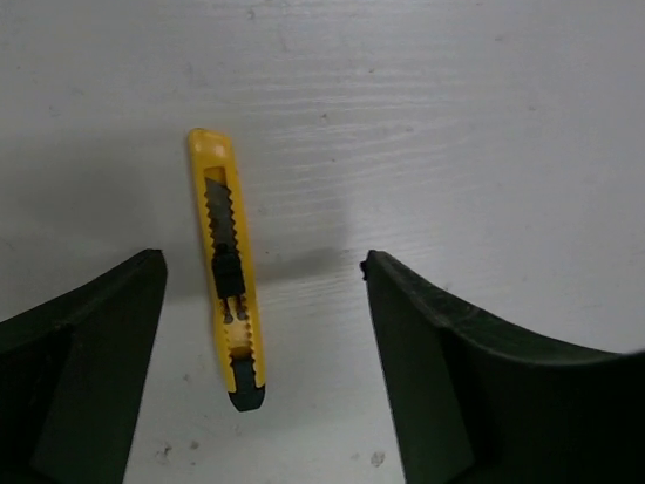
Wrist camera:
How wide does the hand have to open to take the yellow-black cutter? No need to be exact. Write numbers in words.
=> fifteen millimetres
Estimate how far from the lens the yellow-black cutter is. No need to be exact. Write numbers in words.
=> one hundred forty-four millimetres
